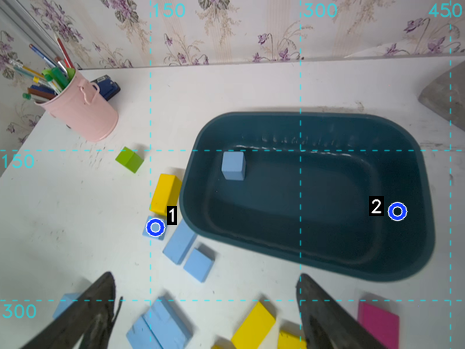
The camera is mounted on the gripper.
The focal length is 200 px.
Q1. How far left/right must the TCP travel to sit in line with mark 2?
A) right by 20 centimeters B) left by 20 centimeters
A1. A)

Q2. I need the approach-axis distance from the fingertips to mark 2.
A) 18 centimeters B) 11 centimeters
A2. B)

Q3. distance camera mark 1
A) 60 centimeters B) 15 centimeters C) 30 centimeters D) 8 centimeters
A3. C)

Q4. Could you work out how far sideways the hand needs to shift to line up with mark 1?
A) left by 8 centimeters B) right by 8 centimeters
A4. A)

